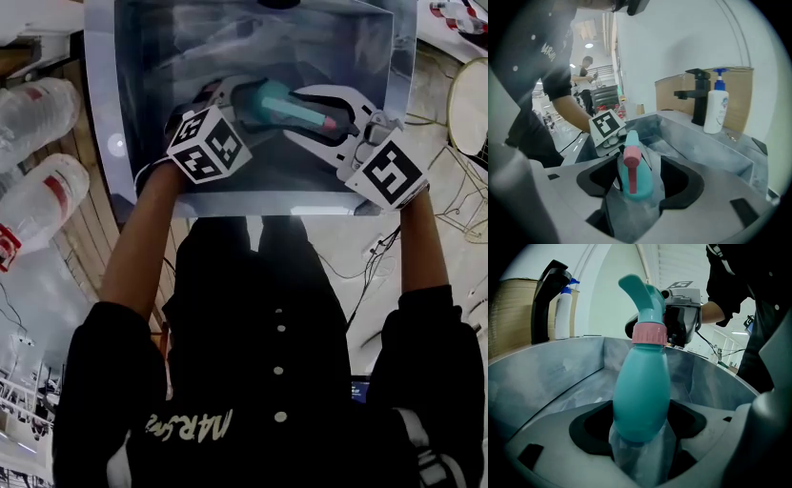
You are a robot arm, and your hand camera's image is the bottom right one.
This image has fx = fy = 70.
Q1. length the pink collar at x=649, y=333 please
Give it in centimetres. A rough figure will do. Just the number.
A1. 3

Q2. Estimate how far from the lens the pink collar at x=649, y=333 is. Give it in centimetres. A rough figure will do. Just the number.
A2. 6

